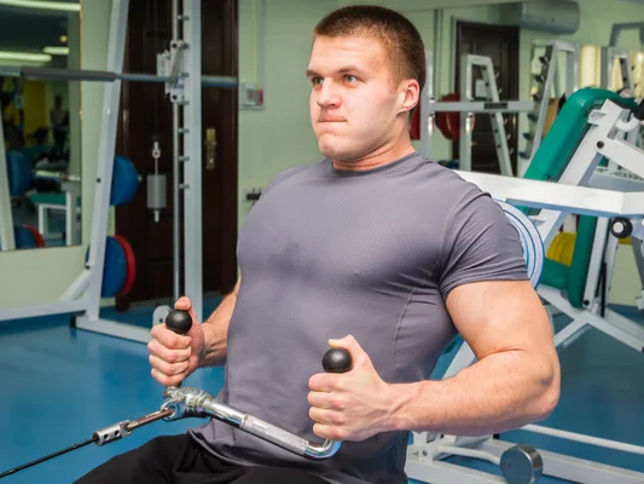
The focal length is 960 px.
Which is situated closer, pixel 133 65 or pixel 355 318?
pixel 355 318

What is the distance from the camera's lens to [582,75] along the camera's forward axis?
621 cm

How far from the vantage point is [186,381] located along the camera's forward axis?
420cm

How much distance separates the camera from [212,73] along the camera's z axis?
6350 mm

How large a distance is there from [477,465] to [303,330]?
1.92 meters

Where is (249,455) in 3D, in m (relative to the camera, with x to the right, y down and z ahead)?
(-0.11, 0.33, 1.51)

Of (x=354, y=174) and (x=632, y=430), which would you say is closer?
(x=354, y=174)

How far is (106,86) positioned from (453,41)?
8.17ft

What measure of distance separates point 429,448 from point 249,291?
66.9 inches

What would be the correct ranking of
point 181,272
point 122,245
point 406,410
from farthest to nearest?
point 181,272, point 122,245, point 406,410

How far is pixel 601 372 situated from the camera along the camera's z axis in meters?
4.65

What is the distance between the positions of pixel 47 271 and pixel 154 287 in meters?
0.79

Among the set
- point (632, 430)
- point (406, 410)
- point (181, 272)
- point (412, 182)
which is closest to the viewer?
point (406, 410)

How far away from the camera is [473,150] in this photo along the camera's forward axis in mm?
6592

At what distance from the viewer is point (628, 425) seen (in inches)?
146

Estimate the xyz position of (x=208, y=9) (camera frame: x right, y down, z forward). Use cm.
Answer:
(-75, -153, 629)

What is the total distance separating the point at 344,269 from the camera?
1463 millimetres

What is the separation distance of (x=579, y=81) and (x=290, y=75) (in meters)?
1.94

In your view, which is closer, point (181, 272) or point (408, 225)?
point (408, 225)

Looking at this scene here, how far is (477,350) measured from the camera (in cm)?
138

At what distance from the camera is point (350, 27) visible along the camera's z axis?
153 cm

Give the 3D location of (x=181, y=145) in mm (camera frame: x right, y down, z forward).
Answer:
(-896, -614, 6122)

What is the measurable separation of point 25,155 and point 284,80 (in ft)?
6.50
